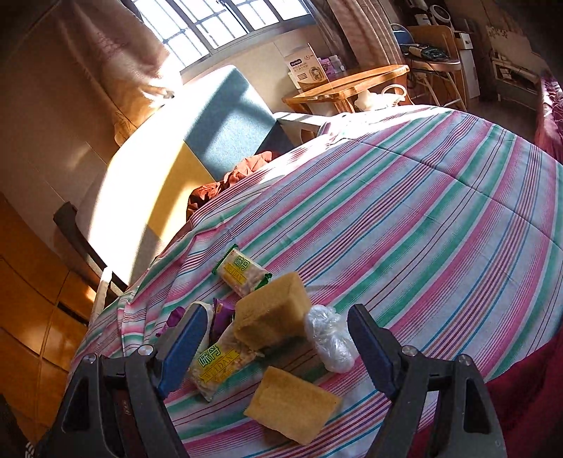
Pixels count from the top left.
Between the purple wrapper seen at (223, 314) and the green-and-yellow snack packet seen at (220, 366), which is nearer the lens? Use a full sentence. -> Looking at the green-and-yellow snack packet seen at (220, 366) and the purple wrapper seen at (223, 314), the camera sits closer to the green-and-yellow snack packet.
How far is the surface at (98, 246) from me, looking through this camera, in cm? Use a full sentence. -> The z-distance from the camera to the surface at (98, 246) is 85.5 cm.
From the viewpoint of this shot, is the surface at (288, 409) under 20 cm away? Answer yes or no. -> Yes
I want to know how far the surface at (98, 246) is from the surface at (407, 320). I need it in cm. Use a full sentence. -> The Euclidean distance from the surface at (98, 246) to the surface at (407, 320) measures 126.9 cm.
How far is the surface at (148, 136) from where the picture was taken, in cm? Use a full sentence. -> Seen from the camera, the surface at (148, 136) lies at a depth of 73.2 cm.
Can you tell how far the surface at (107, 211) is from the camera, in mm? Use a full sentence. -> The camera sees the surface at (107, 211) at a depth of 808 mm.
